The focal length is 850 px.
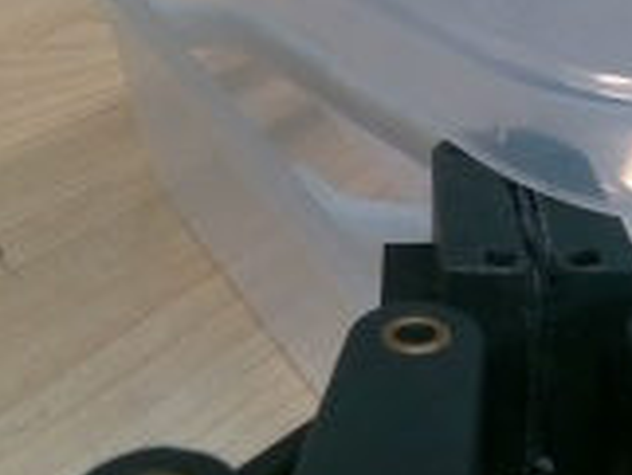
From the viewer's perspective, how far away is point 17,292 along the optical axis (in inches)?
9.84

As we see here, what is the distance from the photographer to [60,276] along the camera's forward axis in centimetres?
25.2

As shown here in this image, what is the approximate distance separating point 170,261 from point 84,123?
0.056 m

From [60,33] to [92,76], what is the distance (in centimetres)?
2.2

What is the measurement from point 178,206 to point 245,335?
1.75 inches

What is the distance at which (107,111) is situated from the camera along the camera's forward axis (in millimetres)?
278

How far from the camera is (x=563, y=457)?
8.2cm

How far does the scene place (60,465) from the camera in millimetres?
230

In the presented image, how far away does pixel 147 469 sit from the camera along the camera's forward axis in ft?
0.213

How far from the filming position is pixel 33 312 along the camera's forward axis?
0.247 meters

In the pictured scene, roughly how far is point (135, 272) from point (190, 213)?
0.023 m

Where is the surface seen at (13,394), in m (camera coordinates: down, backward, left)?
(0.040, -0.238, 0.078)

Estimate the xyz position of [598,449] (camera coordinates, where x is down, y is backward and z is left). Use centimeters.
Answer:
(2.0, -8.1, -2.7)

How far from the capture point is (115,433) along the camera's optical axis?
234 millimetres

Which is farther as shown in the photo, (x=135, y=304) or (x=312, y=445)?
(x=135, y=304)

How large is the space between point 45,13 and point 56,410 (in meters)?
0.136

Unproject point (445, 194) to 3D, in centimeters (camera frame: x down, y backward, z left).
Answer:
(-0.5, -9.9, -1.5)

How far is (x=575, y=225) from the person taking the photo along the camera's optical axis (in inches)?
3.49

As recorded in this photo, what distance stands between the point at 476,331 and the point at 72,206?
0.207 metres

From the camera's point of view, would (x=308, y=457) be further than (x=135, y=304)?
No
